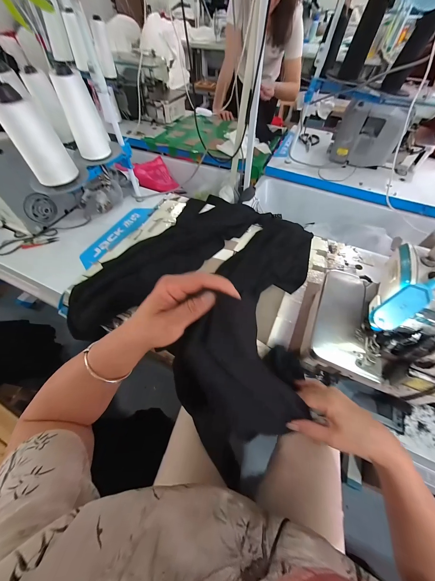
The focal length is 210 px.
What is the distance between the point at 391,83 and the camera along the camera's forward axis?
0.62 metres

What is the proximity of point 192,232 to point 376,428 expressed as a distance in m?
0.62

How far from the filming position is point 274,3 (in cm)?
91.0

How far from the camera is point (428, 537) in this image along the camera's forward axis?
236 millimetres

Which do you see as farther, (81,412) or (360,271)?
(360,271)

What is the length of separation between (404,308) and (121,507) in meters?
0.38

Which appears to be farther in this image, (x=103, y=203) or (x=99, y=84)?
(x=103, y=203)

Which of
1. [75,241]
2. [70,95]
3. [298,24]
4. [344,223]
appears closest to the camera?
[70,95]

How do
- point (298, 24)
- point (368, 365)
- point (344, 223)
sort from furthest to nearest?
point (298, 24) > point (344, 223) > point (368, 365)

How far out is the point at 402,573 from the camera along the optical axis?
267 millimetres

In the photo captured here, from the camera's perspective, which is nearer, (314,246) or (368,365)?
(368,365)

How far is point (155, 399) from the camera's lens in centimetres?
113.6

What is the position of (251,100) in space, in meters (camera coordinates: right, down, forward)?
(0.104, -0.577, 0.639)

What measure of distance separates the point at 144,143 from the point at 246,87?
62.0cm

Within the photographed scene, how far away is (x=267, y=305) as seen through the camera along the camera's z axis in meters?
0.53

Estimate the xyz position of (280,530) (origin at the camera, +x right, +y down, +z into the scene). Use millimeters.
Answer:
(75, 286, 251)

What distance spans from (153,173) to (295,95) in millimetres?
886

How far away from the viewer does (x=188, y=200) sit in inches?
30.39

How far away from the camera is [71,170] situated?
1.612 ft

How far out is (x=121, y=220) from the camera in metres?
0.71

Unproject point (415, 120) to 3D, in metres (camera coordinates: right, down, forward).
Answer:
(0.743, -0.638, 0.788)

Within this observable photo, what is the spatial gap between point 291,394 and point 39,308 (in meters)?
1.61

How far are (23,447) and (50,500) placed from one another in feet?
0.28
